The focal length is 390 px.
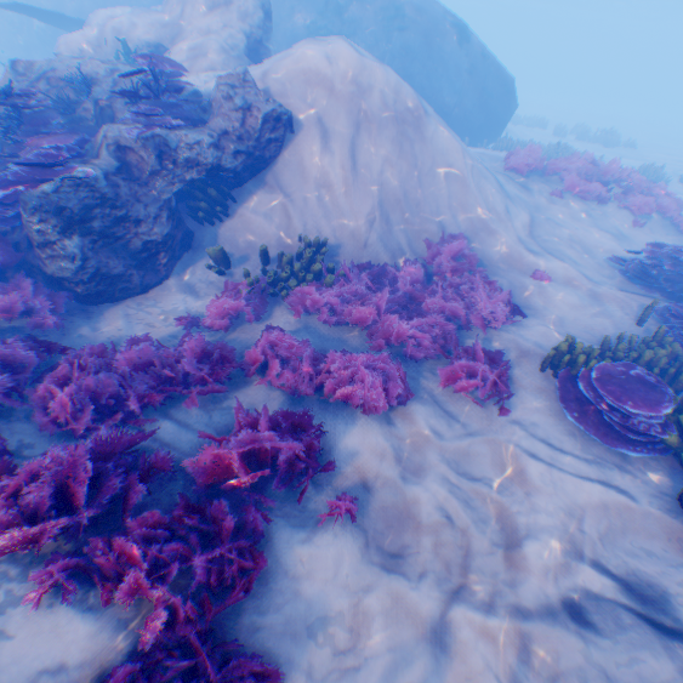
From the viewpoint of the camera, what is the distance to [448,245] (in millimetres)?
8546

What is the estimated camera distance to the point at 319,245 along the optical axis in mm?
7983

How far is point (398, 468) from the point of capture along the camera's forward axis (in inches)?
197

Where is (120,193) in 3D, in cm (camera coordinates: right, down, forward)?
(-368, -249, 654)

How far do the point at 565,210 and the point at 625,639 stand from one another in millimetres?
11555

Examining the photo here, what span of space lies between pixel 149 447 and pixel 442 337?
196 inches

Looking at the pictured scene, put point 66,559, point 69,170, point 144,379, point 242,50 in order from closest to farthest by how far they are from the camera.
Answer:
point 66,559
point 144,379
point 69,170
point 242,50

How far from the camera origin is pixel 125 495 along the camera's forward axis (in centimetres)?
383

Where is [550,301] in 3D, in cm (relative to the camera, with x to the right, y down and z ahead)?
(462, -89, 841)

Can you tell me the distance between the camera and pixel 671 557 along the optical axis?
432 centimetres

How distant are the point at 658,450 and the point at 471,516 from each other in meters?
3.09

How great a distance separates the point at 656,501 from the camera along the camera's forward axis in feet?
16.1

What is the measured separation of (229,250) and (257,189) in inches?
57.3

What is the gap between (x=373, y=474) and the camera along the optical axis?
16.0ft

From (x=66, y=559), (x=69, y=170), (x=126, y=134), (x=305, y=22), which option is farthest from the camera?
(x=305, y=22)

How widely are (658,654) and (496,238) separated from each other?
8401 mm

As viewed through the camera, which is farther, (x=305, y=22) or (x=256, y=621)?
(x=305, y=22)

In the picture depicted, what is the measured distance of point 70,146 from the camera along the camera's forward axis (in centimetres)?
676

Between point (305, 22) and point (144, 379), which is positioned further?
point (305, 22)

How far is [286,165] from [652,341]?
797 centimetres

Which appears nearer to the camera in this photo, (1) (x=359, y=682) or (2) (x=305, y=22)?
(1) (x=359, y=682)

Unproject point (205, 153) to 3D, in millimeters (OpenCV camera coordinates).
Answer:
(-2506, -3493, 7168)

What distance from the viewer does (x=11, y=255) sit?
6.43m
